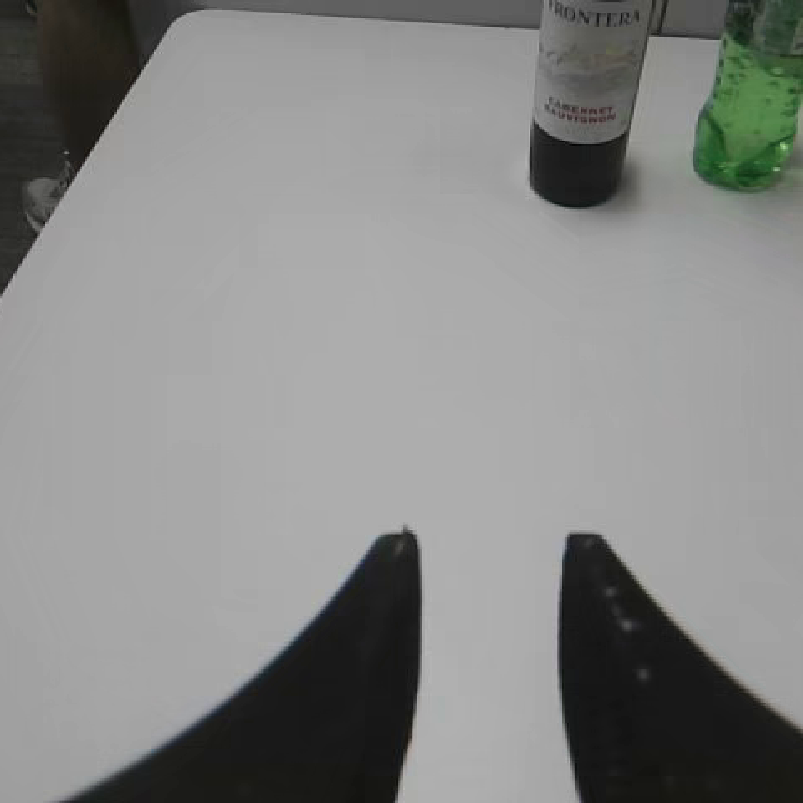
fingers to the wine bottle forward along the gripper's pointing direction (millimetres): 394
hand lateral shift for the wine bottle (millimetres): 57 to the right
